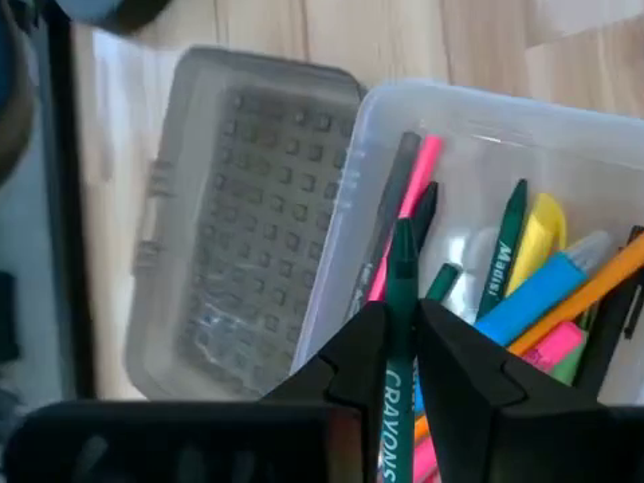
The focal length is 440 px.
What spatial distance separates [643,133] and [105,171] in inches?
14.44

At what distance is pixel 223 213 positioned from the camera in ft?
0.930

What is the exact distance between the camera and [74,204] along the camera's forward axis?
388mm

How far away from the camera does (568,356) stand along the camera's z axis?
15.4 centimetres

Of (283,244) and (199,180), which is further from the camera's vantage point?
(199,180)

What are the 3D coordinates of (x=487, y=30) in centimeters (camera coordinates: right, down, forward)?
(7.4, -9.4, 18.8)

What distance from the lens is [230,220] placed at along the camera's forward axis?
280 mm

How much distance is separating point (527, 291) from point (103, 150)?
0.344m

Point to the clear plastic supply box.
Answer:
(616, 150)

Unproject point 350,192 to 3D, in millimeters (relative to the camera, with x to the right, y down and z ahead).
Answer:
(13, -22, 192)

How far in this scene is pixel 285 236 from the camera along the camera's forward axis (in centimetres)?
25.3

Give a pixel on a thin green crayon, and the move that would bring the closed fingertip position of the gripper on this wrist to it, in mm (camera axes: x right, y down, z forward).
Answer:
(400, 290), offset (-3, -9, -12)

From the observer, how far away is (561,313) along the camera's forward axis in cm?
14.8

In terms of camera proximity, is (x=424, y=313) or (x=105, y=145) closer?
(x=424, y=313)

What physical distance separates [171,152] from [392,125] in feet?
0.514

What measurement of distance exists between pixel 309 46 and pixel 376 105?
0.090 m

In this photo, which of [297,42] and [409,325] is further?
[297,42]

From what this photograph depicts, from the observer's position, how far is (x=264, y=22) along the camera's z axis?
265 mm

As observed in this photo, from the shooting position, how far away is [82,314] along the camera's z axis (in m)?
0.384
